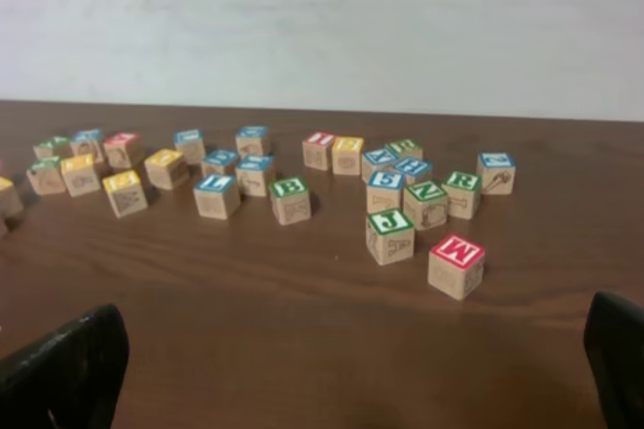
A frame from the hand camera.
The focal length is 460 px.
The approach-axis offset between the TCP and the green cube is 225 mm.
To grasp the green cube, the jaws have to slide right.
